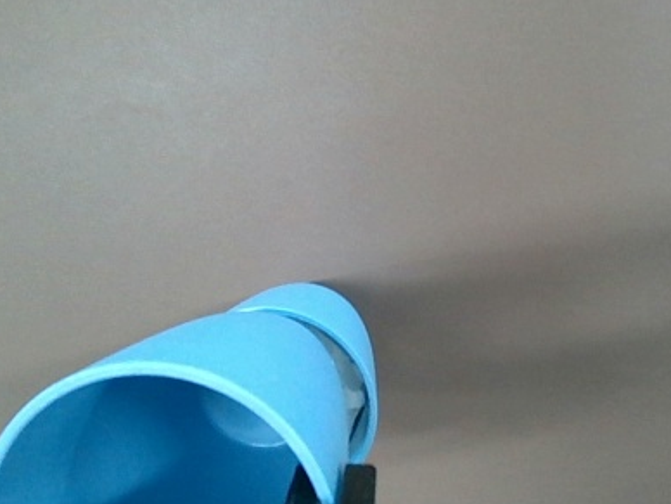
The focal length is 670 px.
[request] How far away from the viewer does the surface at 11,437 sit?
[reply] 149 millimeters
[request] Tell me if the surface at 97,132 is farther away than the surface at 218,400.
[reply] yes
[request] Taking 700 millimeters as the threshold, is the surface at 28,335 beyond it from the camera?
[reply] no
[request] distance camera the surface at 497,231
[reply] 333 millimeters
[request] How far away does the surface at 547,206 sit from the point where this was shot?
[reply] 329 millimeters
[request] What's the distance between the surface at 547,206 and the surface at 11,437?
[reply] 259 millimeters
[request] Say whether the surface at 587,108 is located less than 100 millimeters from the camera that shot this.
[reply] no
